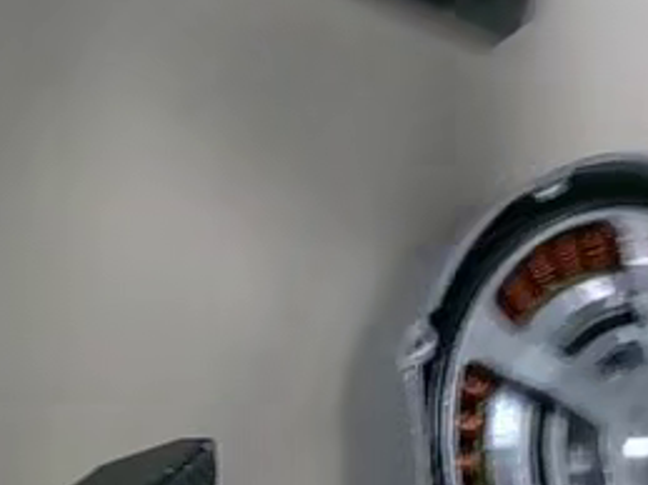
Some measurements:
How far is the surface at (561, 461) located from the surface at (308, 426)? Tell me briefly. The surface at (308, 426) lies at a distance from the surface at (561, 461) of about 3.9 centimeters.
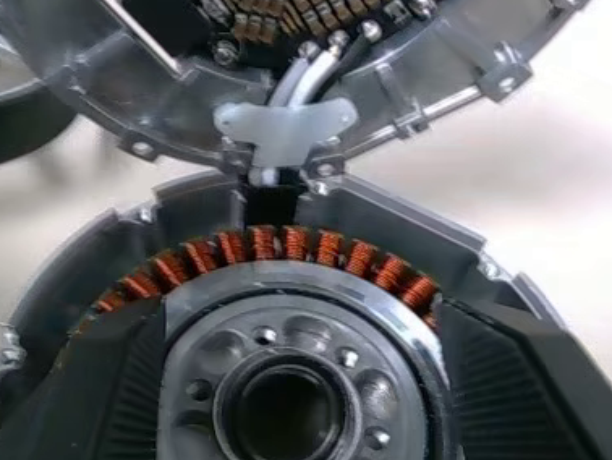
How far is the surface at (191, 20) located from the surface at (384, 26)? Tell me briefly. The surface at (384, 26) lies at a distance from the surface at (191, 20) of about 3.1 centimeters.
